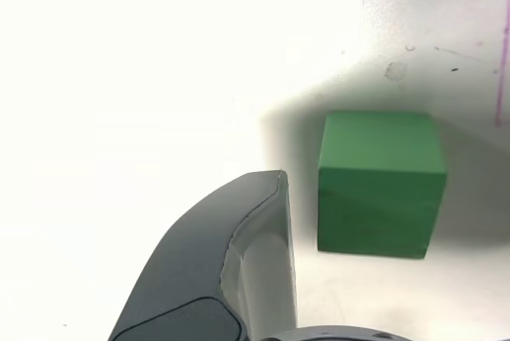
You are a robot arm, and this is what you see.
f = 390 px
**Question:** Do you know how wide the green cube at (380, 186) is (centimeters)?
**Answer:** 3.9 centimeters

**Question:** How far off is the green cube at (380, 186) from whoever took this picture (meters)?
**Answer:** 0.120 meters

